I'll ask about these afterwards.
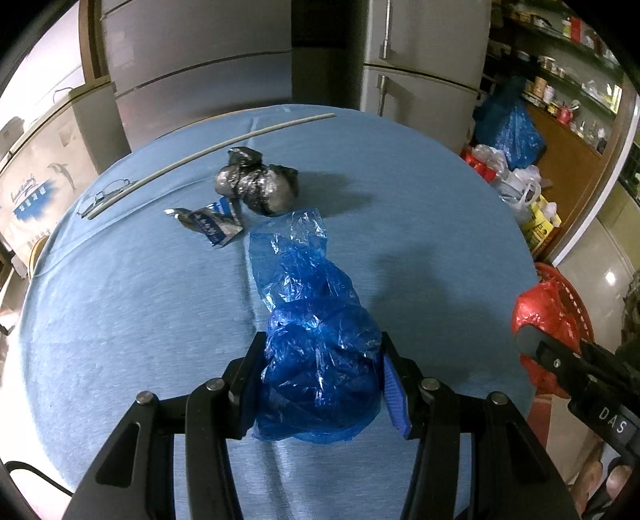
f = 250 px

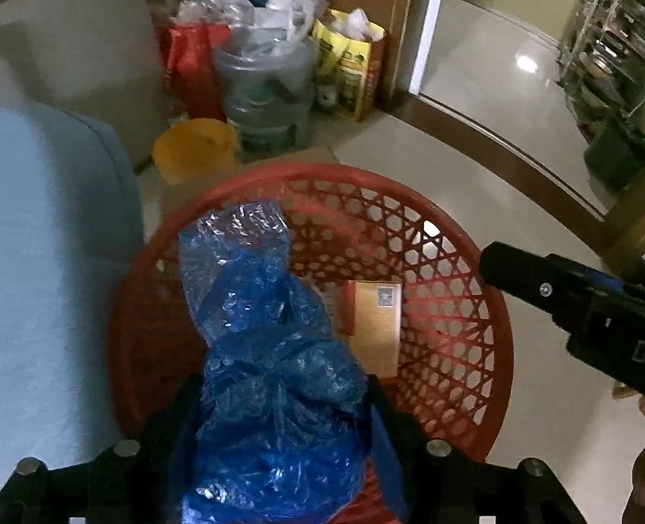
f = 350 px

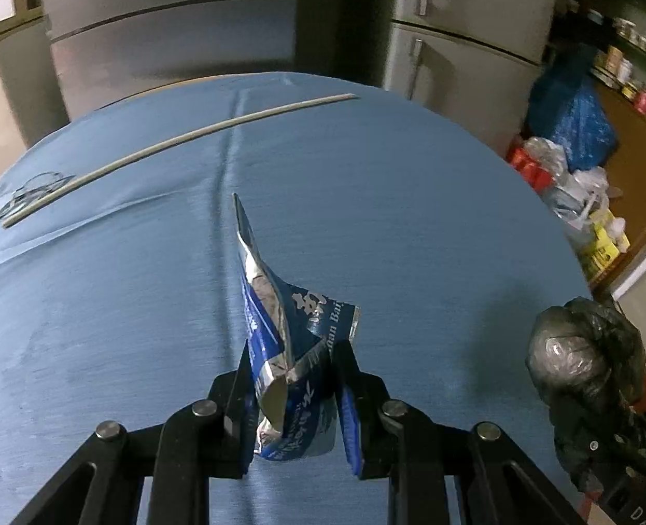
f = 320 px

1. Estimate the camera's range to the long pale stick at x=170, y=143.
0.332 metres
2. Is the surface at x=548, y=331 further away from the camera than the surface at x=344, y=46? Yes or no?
No
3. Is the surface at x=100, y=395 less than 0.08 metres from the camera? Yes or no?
No
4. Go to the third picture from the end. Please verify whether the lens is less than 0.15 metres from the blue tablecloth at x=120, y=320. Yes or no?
No
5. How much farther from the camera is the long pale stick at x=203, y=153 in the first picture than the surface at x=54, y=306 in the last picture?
0.194 metres
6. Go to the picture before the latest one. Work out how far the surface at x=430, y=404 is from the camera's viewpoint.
0.234 metres
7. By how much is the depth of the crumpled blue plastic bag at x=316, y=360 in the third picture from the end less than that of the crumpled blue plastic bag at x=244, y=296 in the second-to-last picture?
0.047 metres
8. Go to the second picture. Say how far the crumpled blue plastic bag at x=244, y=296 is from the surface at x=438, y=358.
0.175 metres
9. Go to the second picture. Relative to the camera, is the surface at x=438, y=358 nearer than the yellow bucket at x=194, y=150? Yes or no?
Yes
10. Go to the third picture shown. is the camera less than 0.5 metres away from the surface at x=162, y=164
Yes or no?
Yes
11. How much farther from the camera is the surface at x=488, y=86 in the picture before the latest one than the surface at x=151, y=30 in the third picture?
1.003 metres
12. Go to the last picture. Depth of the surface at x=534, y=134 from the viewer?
1.048 metres
